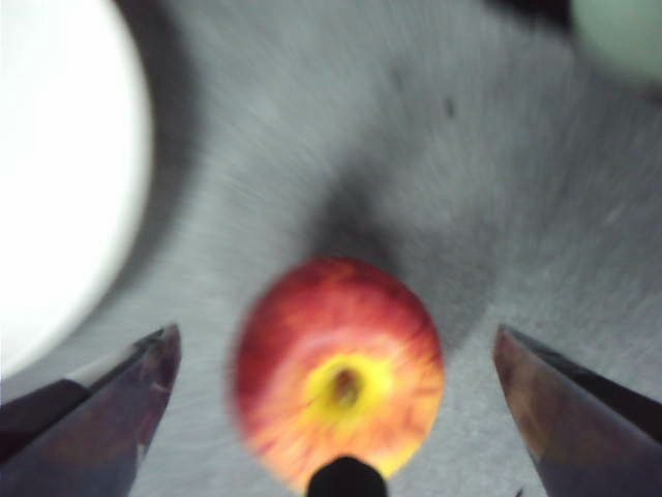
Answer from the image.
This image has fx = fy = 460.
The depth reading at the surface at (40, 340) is 18.4 cm.
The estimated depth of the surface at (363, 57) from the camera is 19.2 cm.
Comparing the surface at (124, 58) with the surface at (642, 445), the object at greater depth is the surface at (124, 58).
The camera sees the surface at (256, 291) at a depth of 19.9 cm.
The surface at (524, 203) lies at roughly 19.3 cm from the camera.
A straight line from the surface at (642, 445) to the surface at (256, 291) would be 14.9 cm long.
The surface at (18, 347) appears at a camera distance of 18.8 cm.
